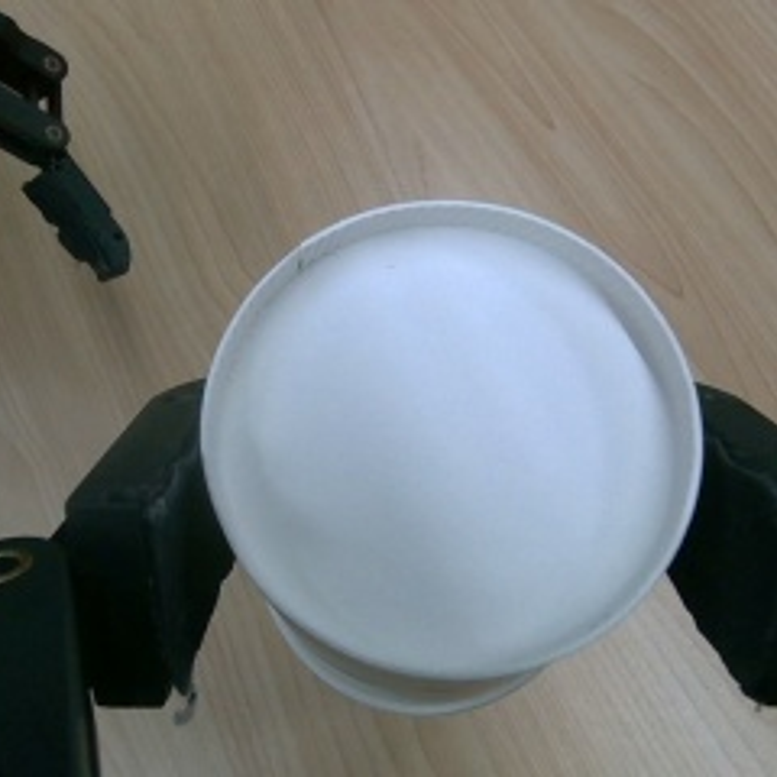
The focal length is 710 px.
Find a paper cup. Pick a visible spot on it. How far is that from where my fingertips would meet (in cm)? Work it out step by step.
Where the fingertips would meet: at (436, 429), depth ≈ 11.2 cm
Paper cup: at (451, 425), depth ≈ 8.0 cm
Ahead = object depth - fingertip depth = 8.0 - 11.2 = -3.2 cm
Right of the fingertips ≈ -0.1 cm
Down from the fingertips ≈ -0.2 cm
Total distance = √(ahead² + right² + down²) = √((-3.2)² + (-0.1)² + (-0.2)²) = 3.2 cm
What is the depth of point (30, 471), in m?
0.294
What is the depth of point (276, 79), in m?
0.347
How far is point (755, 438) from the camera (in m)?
0.081
